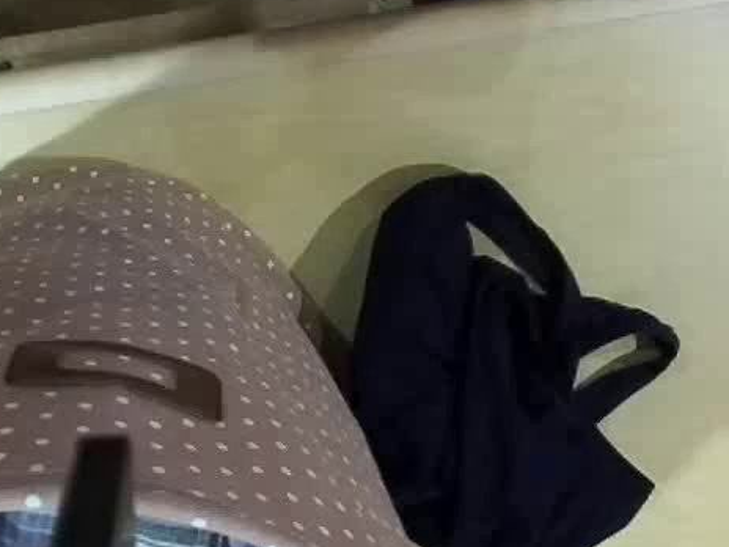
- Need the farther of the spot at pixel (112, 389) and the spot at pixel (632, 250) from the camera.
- the spot at pixel (632, 250)
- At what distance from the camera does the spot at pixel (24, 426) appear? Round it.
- 38 cm
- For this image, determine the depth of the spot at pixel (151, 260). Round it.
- 59 cm
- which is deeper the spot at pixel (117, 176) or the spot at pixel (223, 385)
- the spot at pixel (117, 176)
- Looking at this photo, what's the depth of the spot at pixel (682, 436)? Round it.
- 90 cm
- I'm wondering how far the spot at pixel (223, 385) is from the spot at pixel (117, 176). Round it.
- 31 cm
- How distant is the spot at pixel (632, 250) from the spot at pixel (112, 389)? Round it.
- 52 cm
